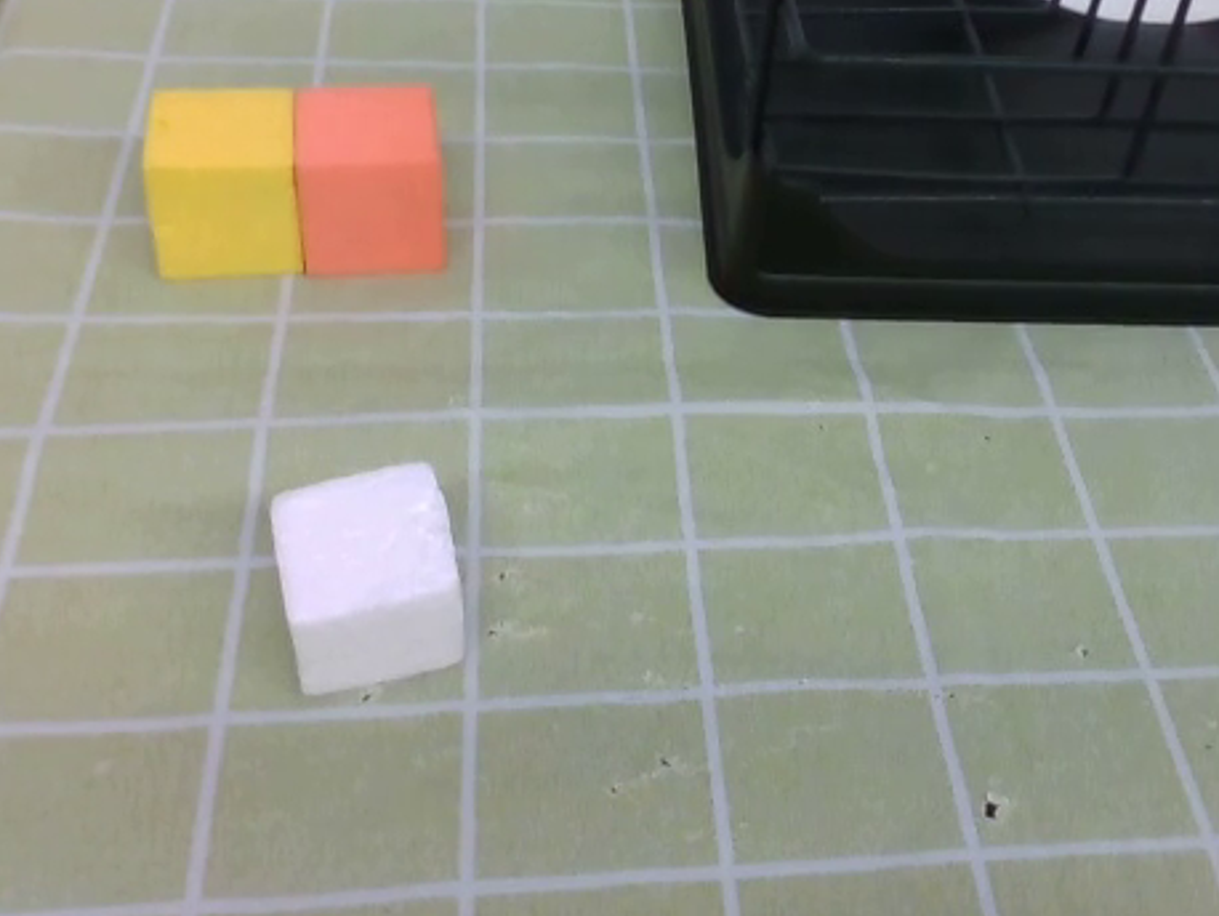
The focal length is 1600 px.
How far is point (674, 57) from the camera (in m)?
0.531
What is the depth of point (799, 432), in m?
0.396
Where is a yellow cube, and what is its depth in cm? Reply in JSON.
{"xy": [219, 182], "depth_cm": 40.5}
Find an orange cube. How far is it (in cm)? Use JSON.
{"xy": [371, 177], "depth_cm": 41.1}
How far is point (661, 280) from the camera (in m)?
0.438
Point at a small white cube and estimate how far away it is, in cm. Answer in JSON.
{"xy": [371, 576], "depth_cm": 31.5}
